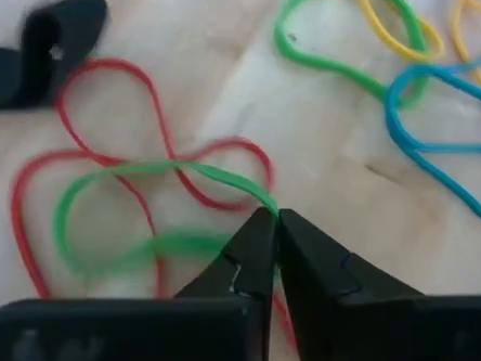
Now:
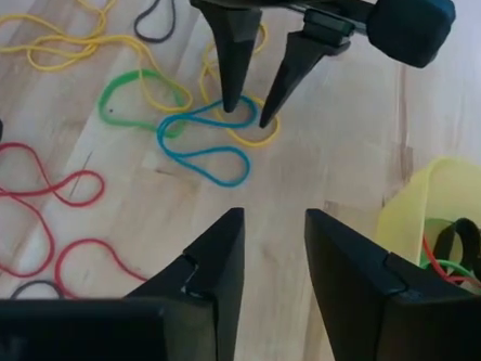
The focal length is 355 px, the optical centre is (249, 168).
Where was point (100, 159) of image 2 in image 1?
[267, 124]
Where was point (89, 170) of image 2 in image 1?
[246, 141]
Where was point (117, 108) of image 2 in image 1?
[304, 36]
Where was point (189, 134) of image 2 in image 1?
[430, 107]
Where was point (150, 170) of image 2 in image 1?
[356, 164]
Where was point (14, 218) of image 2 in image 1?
[98, 207]
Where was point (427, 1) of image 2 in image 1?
moved
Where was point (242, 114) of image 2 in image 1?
out of view
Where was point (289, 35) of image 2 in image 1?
moved
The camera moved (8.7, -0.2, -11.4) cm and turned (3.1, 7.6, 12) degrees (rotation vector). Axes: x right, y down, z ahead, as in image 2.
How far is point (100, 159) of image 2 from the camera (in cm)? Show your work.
Match in image 1: (267, 124)
Lens distortion: small
With the camera's turn undone = (267, 124) rotated by (-3.1, -7.6, -12) degrees = (213, 145)
Parallax in x = 213 - 100 = 113 px
Pixels from centre = 213 - 249 = -36 px
Depth = (focal length × move right - pixels from centre × move ahead) / parallax = (355 × 8.7 - (-36) × (-11.4)) / 113 = (3088.5 - 410.4) / 113 = 2678.1 / 113 = 23.7 cm
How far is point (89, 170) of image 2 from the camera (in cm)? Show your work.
Match in image 1: (246, 141)
Lens distortion: small
With the camera's turn undone = (246, 141) rotated by (-3.1, -7.6, -12) degrees = (195, 166)
Parallax in x = 195 - 89 = 106 px
Pixels from centre = 195 - 249 = -54 px
Depth = (focal length × move right - pixels from centre × move ahead) / parallax = (355 × 8.7 - (-54) × (-11.4)) / 106 = (3088.5 - 615.6) / 106 = 2472.9 / 106 = 23.3 cm
